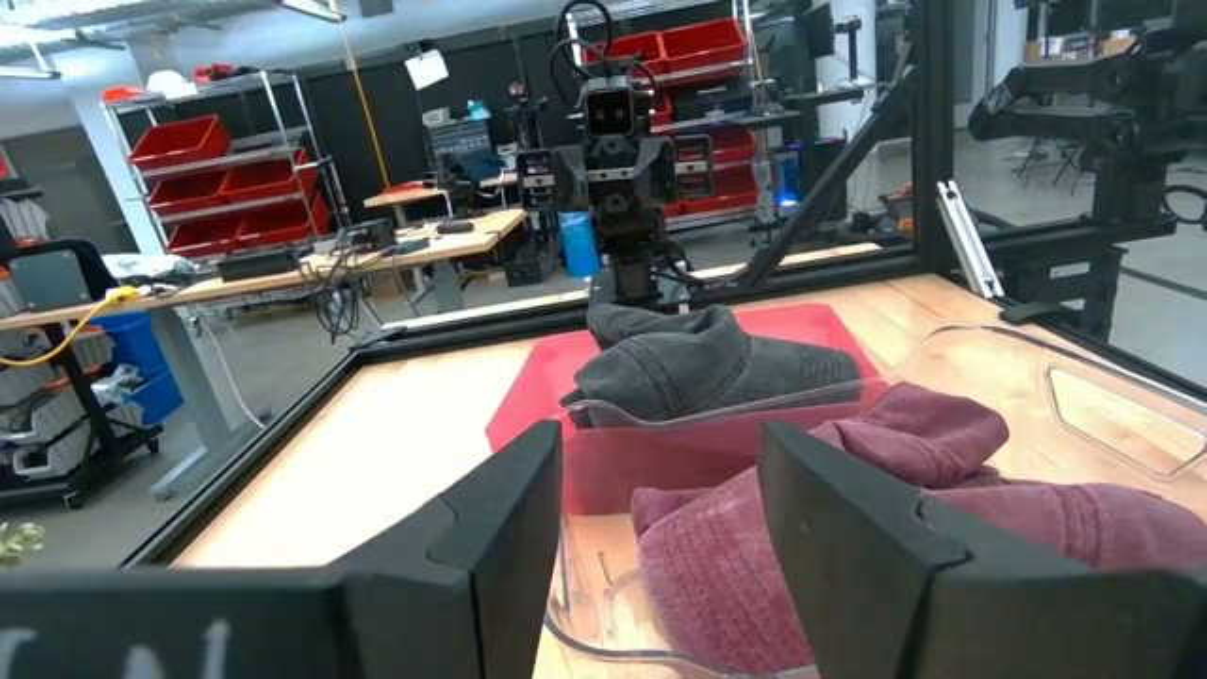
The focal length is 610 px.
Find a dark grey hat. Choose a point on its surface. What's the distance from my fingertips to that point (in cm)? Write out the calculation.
Where the fingertips would meet: at (665, 452), depth: about 11.0 cm
Dark grey hat: at (681, 366), depth: about 38.8 cm
Forward = object depth - fingertip depth = 38.8 - 11.0 = 27.8 cm
Right of the fingertips: about 3.6 cm
Down from the fingertips: about -0.5 cm
Straight-line distance = sqrt(forward^2 + right^2 + down^2) = sqrt(27.8^2 + 3.6^2 + (-0.5)^2) = 28.0 cm
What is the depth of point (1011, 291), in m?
0.708
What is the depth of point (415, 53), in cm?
376.2
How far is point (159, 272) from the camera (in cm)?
243.4
